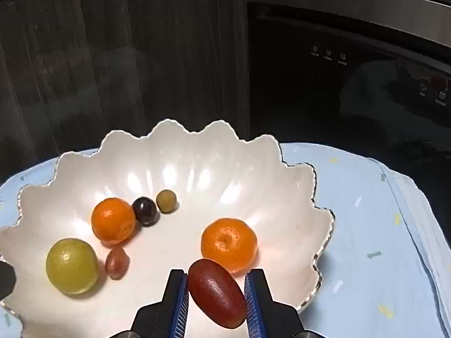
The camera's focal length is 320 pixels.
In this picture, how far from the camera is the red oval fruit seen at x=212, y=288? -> About 4.3 in
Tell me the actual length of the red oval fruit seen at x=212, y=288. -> About 1.1 in
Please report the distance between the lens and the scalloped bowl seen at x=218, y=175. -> About 13.4 in
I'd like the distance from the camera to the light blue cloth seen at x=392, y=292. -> About 9.3 in
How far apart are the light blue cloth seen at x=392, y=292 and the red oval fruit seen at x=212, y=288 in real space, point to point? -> About 8.1 in
